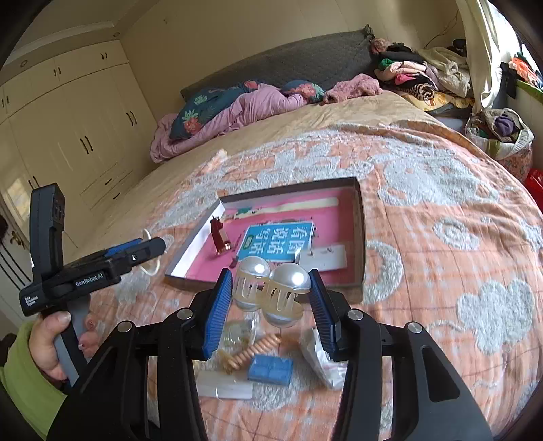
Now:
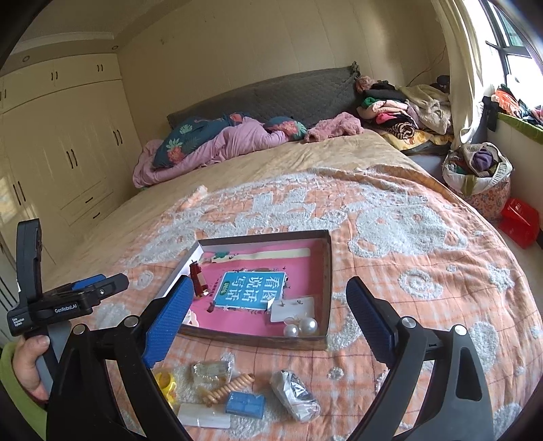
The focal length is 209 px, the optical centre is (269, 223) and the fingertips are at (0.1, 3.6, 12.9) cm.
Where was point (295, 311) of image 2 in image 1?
[326, 260]
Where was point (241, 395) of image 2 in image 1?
[265, 358]
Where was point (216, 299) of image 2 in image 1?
[239, 254]
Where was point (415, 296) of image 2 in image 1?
[452, 246]
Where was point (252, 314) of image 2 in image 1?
[278, 266]
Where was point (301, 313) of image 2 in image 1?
[332, 262]
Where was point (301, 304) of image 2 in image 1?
[332, 252]
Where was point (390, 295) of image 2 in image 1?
[426, 243]
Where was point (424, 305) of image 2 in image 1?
[461, 256]
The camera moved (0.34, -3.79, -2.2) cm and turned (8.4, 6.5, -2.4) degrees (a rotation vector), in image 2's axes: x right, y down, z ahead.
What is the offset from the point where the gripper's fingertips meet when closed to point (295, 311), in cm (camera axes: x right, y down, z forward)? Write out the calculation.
Same point in image 1: (326, 260)
Lens distortion: too large to triangulate
Estimated depth ≈ 28.0 cm
Right of the camera ≈ 3.8 cm
Down from the camera ≈ 12.8 cm
From the fingertips = (right, down, depth) - fingertips = (3.8, 12.8, 28.0) - (0.1, 3.6, 12.9) = (3.7, 9.2, 15.1) cm
Between the fingers? no
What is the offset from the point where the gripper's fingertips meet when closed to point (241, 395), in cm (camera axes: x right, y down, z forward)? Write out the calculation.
Same point in image 1: (265, 358)
Lens distortion: too large to triangulate
Estimated depth ≈ 18.1 cm
Right of the camera ≈ -3.3 cm
Down from the camera ≈ 20.2 cm
From the fingertips = (right, down, depth) - fingertips = (-3.3, 20.2, 18.1) - (0.1, 3.6, 12.9) = (-3.4, 16.6, 5.2) cm
Between the fingers? no
